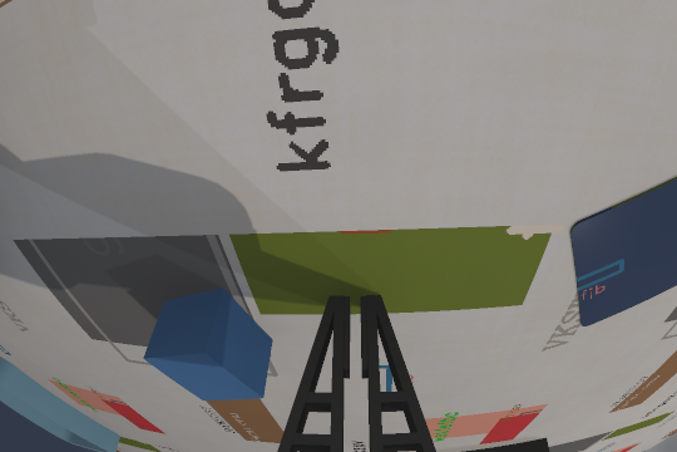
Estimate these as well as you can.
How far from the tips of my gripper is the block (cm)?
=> Approx. 3.9cm
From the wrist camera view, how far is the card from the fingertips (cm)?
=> Approx. 9.2cm
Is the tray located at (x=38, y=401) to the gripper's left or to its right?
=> Left
